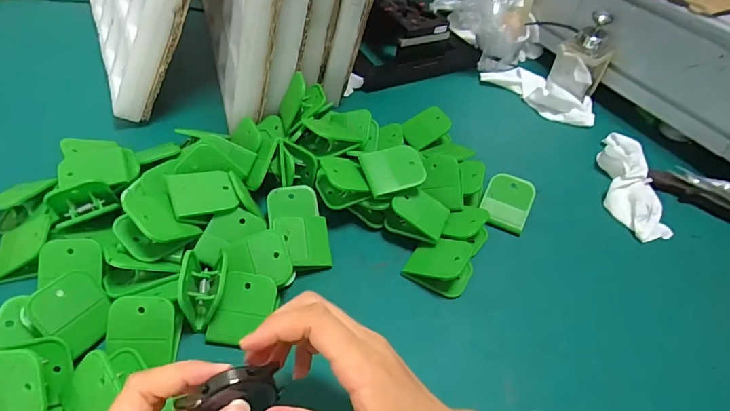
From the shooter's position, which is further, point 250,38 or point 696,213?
point 696,213

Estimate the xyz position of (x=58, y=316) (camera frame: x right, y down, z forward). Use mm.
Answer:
(-218, 79, 307)

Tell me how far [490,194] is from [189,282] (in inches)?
11.55

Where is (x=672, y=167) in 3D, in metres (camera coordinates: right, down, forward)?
(0.344, -0.043, 0.481)

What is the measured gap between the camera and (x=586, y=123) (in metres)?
0.561

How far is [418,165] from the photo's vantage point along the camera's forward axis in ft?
1.332

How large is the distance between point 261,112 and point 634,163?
0.424m

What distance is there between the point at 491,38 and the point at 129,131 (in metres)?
0.485

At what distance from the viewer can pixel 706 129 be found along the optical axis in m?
0.490

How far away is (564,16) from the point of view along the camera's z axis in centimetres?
60.6

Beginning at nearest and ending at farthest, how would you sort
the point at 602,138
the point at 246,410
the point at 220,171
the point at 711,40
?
the point at 246,410, the point at 220,171, the point at 711,40, the point at 602,138

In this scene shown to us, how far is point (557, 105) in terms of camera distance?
576 millimetres

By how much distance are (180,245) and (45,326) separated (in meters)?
0.103

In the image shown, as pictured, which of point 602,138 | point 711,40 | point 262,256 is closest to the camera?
point 262,256

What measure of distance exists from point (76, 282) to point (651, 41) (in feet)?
2.166

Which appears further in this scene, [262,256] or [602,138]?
[602,138]

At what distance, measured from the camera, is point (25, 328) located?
0.312 m

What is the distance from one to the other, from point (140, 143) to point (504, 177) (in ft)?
1.329

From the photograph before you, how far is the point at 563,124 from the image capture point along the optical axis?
56.4cm

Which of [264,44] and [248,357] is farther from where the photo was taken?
[264,44]

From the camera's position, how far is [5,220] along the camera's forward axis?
1.290 feet

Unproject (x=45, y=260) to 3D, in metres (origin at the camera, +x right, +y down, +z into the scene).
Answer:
(-0.254, 0.044, 0.343)

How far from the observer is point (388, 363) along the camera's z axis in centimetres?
22.8
